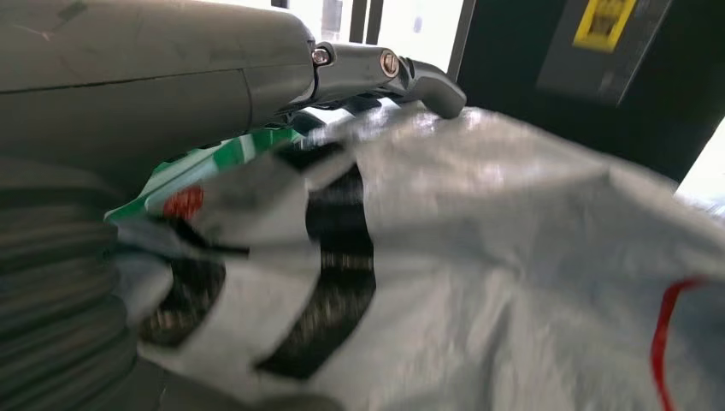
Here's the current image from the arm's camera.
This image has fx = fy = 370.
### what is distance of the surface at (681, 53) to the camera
approximately 211 mm

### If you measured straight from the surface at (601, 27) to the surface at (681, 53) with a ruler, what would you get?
approximately 46 mm

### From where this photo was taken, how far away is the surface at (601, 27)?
approximately 217 mm

